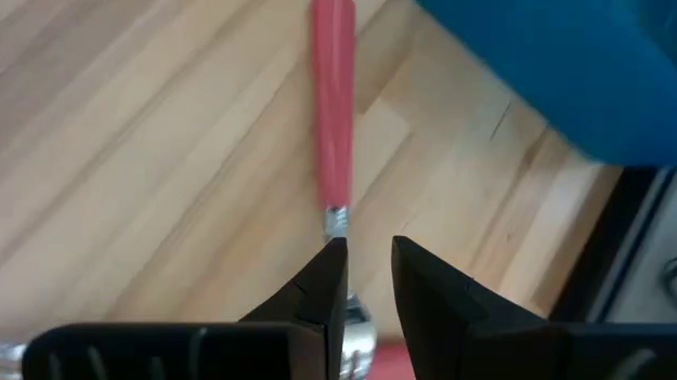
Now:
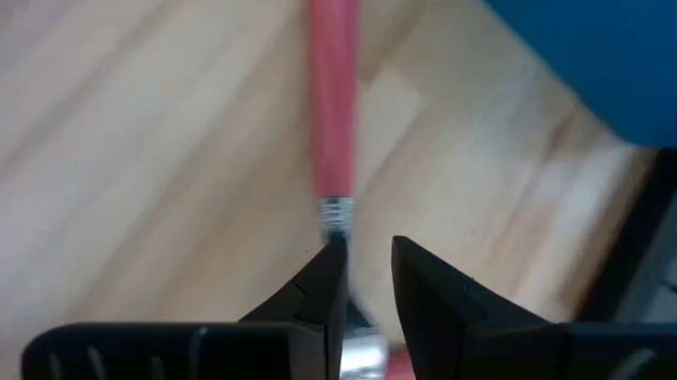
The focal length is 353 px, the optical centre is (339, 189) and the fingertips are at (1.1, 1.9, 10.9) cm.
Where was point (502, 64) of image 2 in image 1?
[479, 95]
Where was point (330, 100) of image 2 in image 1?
[330, 129]
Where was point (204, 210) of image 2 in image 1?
[223, 223]
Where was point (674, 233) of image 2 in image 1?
[641, 239]
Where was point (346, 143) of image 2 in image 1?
[343, 164]
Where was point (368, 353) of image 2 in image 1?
[359, 342]
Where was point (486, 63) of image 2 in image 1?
[466, 94]
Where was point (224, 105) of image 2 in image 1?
[242, 135]
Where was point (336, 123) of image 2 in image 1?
[335, 148]
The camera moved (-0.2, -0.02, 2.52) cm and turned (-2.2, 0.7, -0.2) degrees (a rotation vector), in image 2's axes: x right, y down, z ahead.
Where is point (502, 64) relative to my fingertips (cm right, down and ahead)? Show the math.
In image 1: (479, 95)
Lens distortion: small
Corrected for the turn = (479, 95) rotated by (2.2, -0.7, 0.2) degrees = (476, 81)
Disparity in x = 476 − 502 = -26 px
Pixels from centre = 476 − 339 = 137 px
Depth = (focal length × move right − pixels from centre × move ahead) ÷ disparity = (353 × (-0.2) − 137 × 2.52) ÷ (-26) = (-70.6 − 345.24) ÷ (-26) = -415.84 ÷ (-26) = 16.0 cm
Right of the camera = (x − centre x) × depth ÷ focal length = (502 − 339) × 16.0 ÷ 353 = 7.4 cm
Down from the camera = (y − centre y) × depth ÷ focal length = (64 − 189) × 16.0 ÷ 353 = -5.7 cm
From the fingertips = (right, down, depth) − fingertips = (7.4, -5.7, 16.0) − (1.1, 1.9, 10.9) = (6.3, -7.6, 5.1) cm
Is that point where the fingertips would close? no
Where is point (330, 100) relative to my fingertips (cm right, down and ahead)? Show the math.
In image 1: (330, 129)
Lens distortion: small
Corrected for the turn = (330, 129) rotated by (2.2, -0.7, 0.2) degrees = (326, 115)
Disparity in y = 115 − 100 = 15 px
Pixels from centre = 115 − 189 = -74 px
Depth = (focal length × move down − pixels from centre × move ahead) ÷ disparity = (353 × (-0.02) − (-74) × 2.52) ÷ 15 = (-7.06 − (-186.48)) ÷ 15 = 179.42 ÷ 15 = 12.0 cm
Right of the camera = (x − centre x) × depth ÷ focal length = (330 − 339) × 12.0 ÷ 353 = -0.3 cm
Down from the camera = (y − centre y) × depth ÷ focal length = (100 − 189) × 12.0 ÷ 353 = -3.0 cm
From the fingertips = (right, down, depth) − fingertips = (-0.3, -3.0, 12.0) − (1.1, 1.9, 10.9) = (-1.4, -4.9, 1.1) cm
Is that point where the fingertips would close? no
